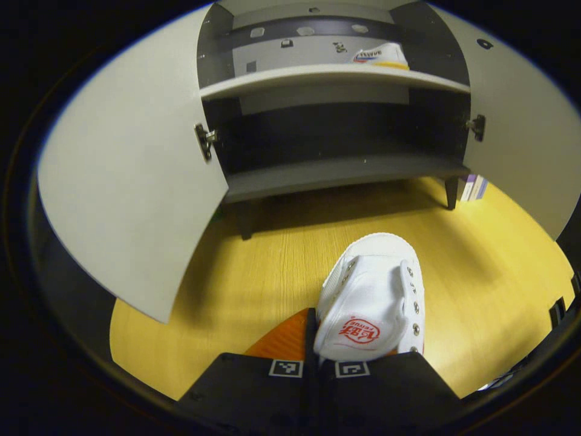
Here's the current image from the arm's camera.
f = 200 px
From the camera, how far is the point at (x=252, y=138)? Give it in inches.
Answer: The point at (x=252, y=138) sits about 19.7 in away.
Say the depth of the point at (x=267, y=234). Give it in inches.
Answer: Looks like 15.5 in.
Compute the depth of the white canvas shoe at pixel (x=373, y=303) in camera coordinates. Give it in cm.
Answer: It's roughly 10.3 cm from the lens.
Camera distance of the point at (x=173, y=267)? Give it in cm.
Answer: 16.3 cm from the camera.
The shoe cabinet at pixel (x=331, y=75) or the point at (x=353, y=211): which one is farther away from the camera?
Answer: I think the point at (x=353, y=211).
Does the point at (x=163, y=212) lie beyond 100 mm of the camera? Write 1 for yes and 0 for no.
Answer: 1
